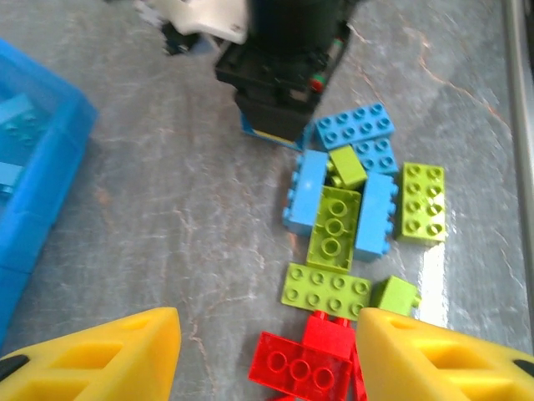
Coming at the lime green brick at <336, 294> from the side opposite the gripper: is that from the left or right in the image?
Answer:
right
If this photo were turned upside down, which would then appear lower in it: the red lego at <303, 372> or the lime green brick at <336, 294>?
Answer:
the lime green brick
